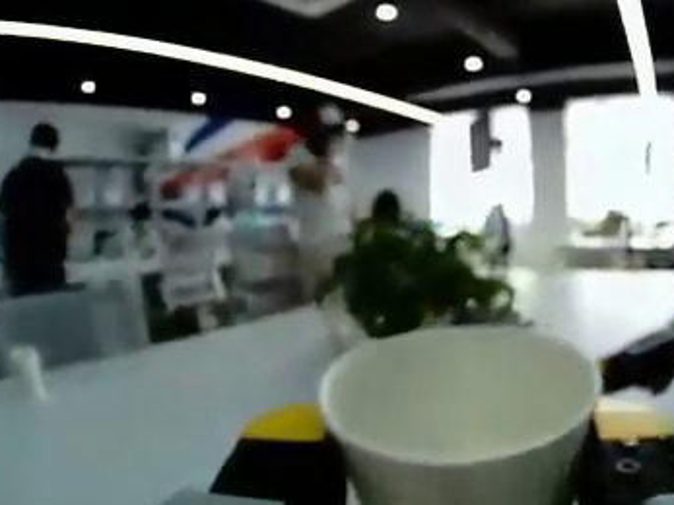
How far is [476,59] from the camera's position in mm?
3960

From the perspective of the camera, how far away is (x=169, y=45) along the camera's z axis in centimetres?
312.0

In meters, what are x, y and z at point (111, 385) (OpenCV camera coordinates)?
(-0.494, 0.275, 0.750)

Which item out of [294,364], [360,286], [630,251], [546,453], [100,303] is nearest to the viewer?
[546,453]

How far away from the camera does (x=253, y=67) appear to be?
3.807 m

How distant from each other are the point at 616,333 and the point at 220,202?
5.145m

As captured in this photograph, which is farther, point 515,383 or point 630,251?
point 630,251

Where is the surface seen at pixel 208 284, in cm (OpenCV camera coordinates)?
(-94.8, 23.5, 292.6)

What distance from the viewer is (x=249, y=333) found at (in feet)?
3.760

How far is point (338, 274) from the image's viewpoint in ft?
2.718

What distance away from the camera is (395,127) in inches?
245.61

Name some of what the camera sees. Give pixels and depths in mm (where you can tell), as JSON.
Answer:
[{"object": "upright paper cup", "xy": [459, 474], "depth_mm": 68}, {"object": "white table", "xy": [78, 432]}]

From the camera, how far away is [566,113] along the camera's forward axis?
4548mm

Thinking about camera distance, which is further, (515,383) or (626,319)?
(626,319)

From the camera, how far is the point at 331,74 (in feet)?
15.576

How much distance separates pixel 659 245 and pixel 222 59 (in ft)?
13.568

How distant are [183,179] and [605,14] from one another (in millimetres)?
5071

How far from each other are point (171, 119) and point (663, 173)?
20.389 feet
